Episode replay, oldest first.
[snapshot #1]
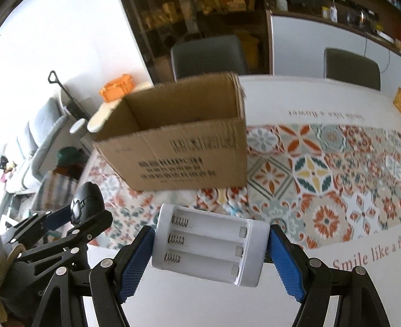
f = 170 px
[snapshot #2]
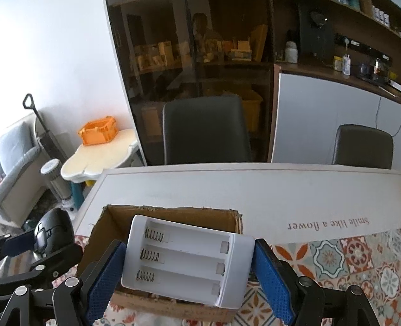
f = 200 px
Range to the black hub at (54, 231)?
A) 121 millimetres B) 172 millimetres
A)
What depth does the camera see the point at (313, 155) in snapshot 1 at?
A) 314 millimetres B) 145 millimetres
A)
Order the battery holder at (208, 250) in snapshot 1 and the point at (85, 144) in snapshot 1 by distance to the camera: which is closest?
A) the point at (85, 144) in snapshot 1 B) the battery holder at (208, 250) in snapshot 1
B)
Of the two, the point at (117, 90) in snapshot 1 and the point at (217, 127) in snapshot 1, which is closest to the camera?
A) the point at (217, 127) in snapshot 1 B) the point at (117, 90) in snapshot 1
A)
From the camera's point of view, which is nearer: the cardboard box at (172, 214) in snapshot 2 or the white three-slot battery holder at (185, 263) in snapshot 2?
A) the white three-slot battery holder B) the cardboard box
A)
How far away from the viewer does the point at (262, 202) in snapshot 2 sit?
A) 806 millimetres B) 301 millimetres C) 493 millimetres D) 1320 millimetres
C)
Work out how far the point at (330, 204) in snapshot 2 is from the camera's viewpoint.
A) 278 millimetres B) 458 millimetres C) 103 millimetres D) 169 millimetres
B)
